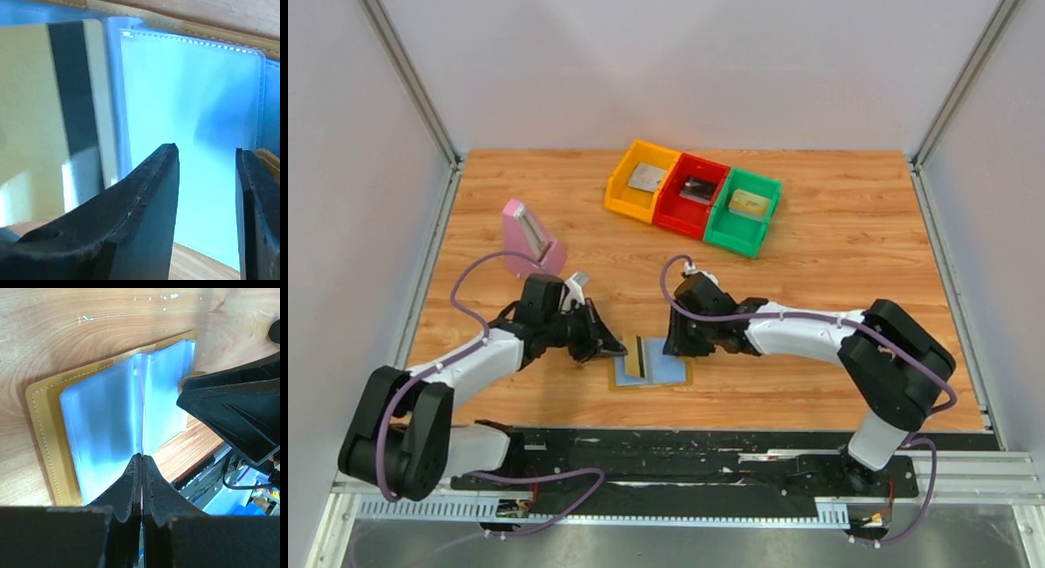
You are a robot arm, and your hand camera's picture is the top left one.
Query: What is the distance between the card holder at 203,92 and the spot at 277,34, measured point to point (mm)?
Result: About 33 millimeters
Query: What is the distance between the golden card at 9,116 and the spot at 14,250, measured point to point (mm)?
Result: About 127 millimeters
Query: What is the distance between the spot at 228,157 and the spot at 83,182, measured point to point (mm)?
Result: About 61 millimeters
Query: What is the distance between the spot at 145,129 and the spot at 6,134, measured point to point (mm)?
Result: About 51 millimeters
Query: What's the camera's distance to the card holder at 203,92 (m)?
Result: About 0.148 meters
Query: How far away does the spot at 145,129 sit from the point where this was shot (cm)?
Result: About 17.2 centimeters
